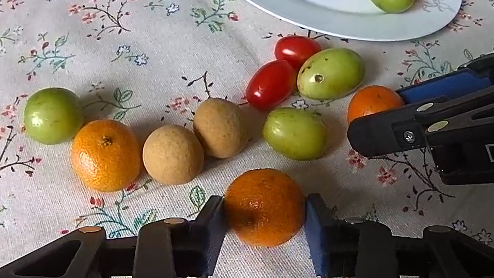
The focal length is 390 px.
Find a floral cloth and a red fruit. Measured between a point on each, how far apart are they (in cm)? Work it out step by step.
Floral cloth: pixel (110, 5), depth ≈ 25.0 cm
Red fruit: pixel (271, 84), depth ≈ 20.0 cm
Gap in the image plane ≈ 12.9 cm
Depth gap = 25.0 - 20.0 = 5.0 cm
Total distance = √(gap in the image plane² + depth gap²) = √(12.9² + 5.0²) = 13.8 cm
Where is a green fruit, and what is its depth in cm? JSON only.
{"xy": [53, 114], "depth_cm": 16.9}
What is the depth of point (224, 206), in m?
0.144
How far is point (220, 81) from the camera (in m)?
0.215
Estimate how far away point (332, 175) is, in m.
0.185
